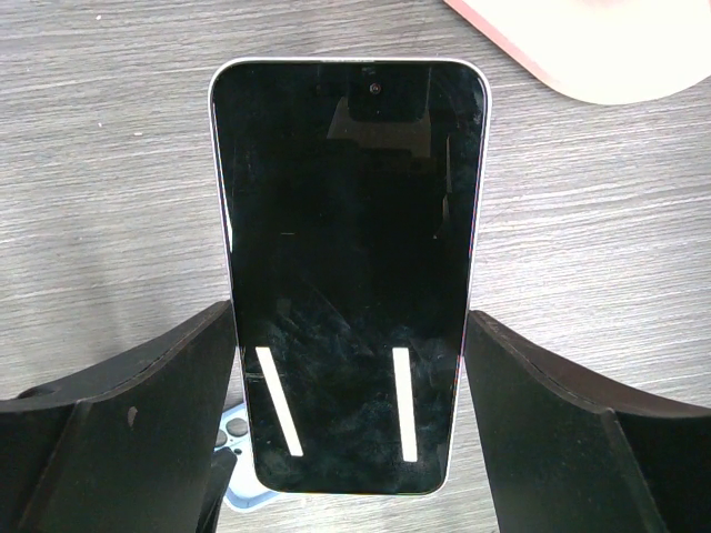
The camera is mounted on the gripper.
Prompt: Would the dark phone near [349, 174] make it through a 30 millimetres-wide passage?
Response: No.

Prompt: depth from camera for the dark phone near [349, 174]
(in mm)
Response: 120

